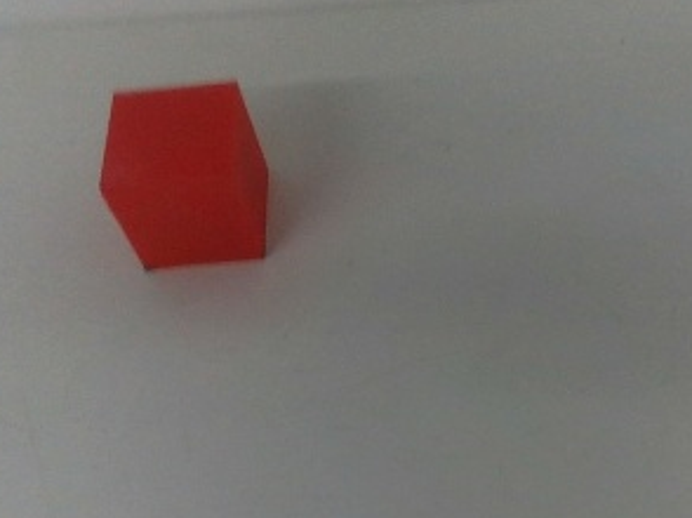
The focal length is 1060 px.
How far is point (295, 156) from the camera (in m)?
0.47
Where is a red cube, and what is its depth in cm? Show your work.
Pixel: (184, 175)
Edge pixels: (175, 88), (192, 264)
Apparent span = √((192 - 175)² + (264 - 88)²) = 177 px
Real span ≈ 6.9 cm
Distance = focal length × real span / apparent span = 1060 × 6.9 / 177 = 41.3 cm
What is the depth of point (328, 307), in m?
0.43
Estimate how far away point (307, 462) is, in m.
0.39
